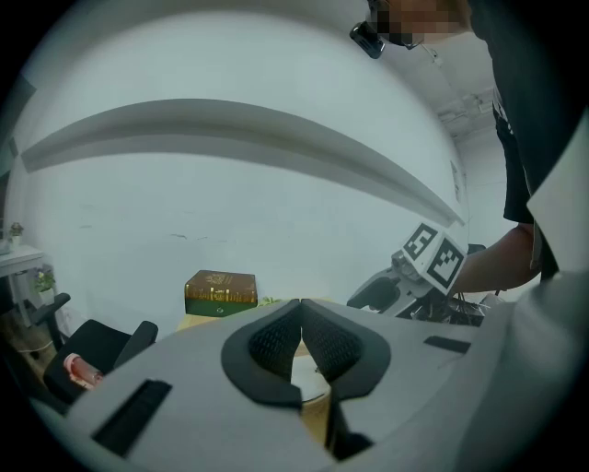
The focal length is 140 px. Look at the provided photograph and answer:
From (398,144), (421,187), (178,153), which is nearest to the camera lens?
(178,153)

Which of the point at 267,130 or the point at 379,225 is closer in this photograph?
the point at 267,130

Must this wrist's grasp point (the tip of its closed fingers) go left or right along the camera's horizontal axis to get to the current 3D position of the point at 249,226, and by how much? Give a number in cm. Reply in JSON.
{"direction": "left", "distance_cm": 19.9}

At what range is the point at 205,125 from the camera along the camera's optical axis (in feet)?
1.509

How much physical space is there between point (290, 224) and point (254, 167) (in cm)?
29.5

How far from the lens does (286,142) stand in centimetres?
59.0

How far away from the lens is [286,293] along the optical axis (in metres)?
0.617

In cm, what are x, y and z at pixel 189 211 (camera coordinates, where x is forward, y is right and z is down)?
(46.9, -42.6, -9.1)

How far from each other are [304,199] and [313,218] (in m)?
0.097

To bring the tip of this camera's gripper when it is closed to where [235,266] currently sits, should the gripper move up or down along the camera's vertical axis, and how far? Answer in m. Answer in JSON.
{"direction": "down", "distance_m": 0.081}

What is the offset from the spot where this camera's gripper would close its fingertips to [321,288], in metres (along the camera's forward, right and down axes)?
(0.569, 0.122, 0.222)

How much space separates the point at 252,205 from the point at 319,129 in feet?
1.398

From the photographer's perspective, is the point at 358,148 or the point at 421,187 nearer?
the point at 358,148

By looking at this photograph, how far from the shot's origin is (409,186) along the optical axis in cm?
85.6

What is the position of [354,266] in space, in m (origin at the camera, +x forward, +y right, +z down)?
(0.747, 0.333, 0.185)

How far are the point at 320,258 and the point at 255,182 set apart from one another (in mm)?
464

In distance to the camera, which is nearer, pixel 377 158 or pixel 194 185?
pixel 194 185

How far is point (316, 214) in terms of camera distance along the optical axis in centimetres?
65.2

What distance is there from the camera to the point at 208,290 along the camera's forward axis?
0.359m

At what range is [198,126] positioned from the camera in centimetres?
44.9

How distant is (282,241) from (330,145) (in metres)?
0.518

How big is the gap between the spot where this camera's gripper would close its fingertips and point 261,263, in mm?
495

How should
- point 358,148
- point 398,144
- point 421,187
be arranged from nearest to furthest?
point 358,148, point 398,144, point 421,187

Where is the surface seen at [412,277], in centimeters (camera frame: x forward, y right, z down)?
(16.0, 16.6, 6.1)

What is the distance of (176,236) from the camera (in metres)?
0.453

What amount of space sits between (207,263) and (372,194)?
948mm

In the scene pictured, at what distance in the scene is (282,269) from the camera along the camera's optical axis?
0.606m
